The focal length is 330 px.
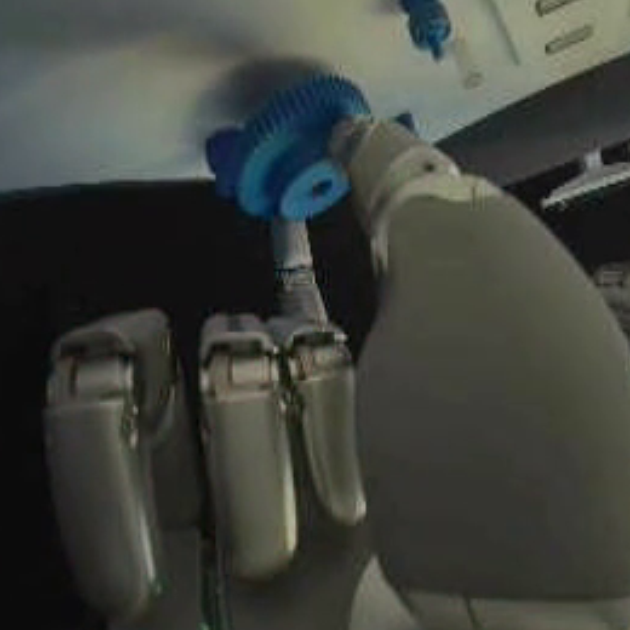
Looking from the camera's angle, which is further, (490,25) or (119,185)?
(119,185)

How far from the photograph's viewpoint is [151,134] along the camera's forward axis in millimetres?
125

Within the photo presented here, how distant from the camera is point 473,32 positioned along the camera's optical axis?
104mm

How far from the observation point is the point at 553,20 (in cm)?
8.4

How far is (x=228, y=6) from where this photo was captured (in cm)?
7.6

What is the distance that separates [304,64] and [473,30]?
7.2cm

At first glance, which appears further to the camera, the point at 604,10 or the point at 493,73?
the point at 493,73

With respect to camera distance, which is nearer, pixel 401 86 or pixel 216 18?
pixel 216 18

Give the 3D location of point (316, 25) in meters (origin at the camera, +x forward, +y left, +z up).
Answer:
(0.092, 0.003, 0.077)

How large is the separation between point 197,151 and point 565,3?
17.3 cm

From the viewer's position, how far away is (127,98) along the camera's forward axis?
3.84 inches

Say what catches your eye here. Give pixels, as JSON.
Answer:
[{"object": "gear", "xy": [291, 151]}]

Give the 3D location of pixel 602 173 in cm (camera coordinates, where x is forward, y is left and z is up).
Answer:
(91.6, -114.9, 45.6)

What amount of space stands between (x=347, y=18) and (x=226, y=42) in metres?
0.041

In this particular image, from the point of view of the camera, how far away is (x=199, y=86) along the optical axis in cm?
10.7

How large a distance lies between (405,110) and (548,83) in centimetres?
10.2

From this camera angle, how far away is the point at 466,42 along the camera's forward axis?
11.0 centimetres

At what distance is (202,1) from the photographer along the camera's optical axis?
2.81 inches
